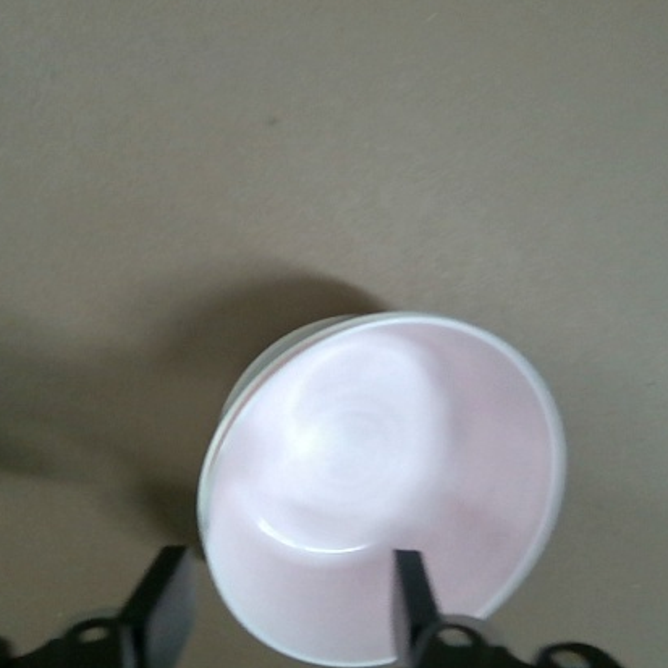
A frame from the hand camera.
[request] Please check if the fingers are aligned to the pink bowl near (x=382, y=489) within 1 centimetre.
[reply] Nope
[request] Moving forward 9.6 centimetres along where it's aimed, does the hand stay short of the pink bowl near (x=382, y=489)?
[reply] Nope
